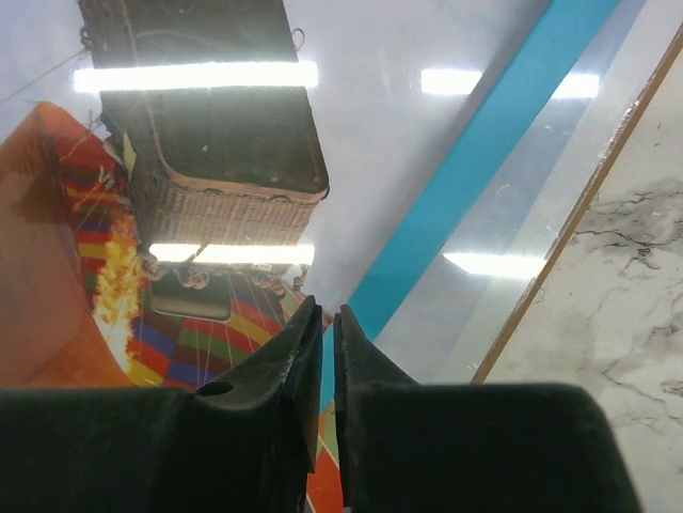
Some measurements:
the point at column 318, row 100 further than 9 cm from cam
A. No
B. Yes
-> B
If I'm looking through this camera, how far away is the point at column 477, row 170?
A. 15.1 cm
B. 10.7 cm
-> A
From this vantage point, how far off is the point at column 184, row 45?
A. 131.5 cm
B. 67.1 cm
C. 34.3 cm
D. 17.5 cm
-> D
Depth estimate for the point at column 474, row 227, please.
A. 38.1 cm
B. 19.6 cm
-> B
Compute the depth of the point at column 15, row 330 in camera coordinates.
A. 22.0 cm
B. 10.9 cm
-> A
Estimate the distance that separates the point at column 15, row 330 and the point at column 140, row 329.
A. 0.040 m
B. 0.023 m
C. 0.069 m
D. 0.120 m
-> C
